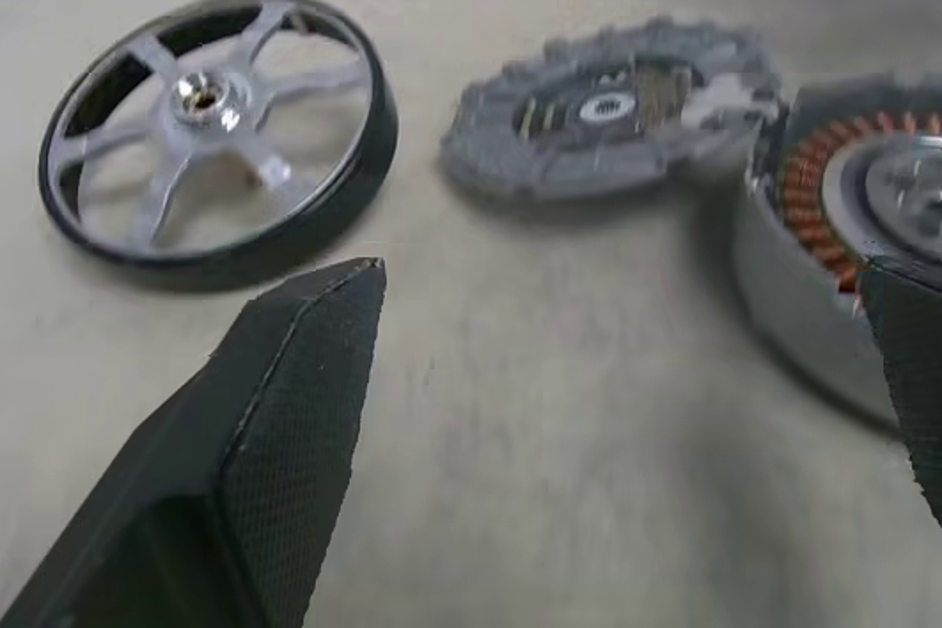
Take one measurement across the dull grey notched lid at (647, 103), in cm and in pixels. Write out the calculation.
Actual span ≈ 8.0 cm
Edge pixels: (442, 146), (775, 77)
Apparent span = sqrt((775 - 442)^2 + (146 - 77)^2) = 340 px
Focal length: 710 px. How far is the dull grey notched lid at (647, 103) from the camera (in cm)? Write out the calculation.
Distance from the camera = focal length * actual span / apparent span = 710 * 8.0 / 340 = 16.7 cm
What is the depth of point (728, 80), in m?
0.166
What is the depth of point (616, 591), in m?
0.106
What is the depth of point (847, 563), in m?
0.108
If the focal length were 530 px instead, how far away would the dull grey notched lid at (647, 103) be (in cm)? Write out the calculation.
Distance from the camera = focal length * actual span / apparent span = 530 * 8.0 / 340 = 12.5 cm
